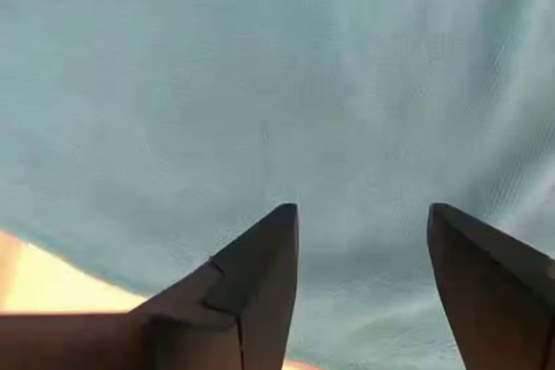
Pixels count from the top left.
* **in-plane offset from the tool axis to the cloth @ (177, 63):** left 0.061 metres, up 0.032 metres
* **the cloth @ (177, 63) distance along gripper axis:** 0.053 metres
